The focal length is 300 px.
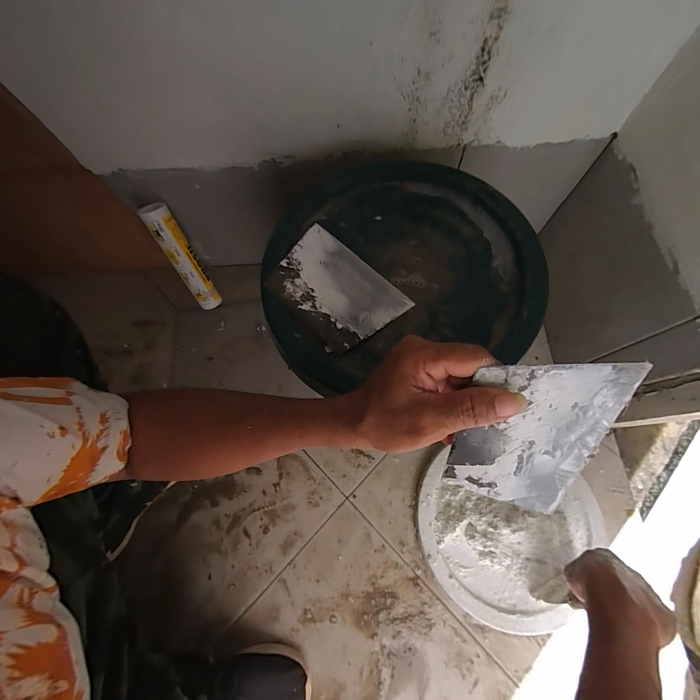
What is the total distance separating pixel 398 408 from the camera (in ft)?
0.639

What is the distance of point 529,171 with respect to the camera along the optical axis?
1.627ft

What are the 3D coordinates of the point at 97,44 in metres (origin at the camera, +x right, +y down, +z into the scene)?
(-0.279, -0.338, 0.327)

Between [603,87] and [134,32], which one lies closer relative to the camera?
[134,32]

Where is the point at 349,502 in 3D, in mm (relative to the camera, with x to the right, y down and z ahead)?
(-2, 283, 550)

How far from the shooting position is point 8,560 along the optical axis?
0.616ft

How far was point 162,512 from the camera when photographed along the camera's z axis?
0.571 meters

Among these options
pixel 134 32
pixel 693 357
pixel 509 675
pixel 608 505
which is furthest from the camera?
pixel 608 505

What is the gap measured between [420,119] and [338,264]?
0.908 feet

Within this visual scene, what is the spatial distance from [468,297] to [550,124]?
353 millimetres

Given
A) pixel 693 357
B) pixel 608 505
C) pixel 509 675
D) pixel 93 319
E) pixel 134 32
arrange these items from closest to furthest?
pixel 134 32, pixel 693 357, pixel 509 675, pixel 608 505, pixel 93 319

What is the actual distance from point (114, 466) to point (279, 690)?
1.458ft

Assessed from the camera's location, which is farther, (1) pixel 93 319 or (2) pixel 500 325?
(1) pixel 93 319

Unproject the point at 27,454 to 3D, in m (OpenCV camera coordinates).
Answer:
(-0.224, 0.073, 0.205)

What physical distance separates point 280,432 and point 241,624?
0.489 meters

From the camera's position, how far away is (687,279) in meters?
0.363

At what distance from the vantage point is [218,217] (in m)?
0.588

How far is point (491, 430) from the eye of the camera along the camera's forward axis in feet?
0.701

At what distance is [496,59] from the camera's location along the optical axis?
14.23 inches

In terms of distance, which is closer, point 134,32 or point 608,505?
point 134,32

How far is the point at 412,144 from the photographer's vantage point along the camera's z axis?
17.87 inches

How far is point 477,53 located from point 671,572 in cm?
88.1

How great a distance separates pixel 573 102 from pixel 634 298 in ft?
0.954
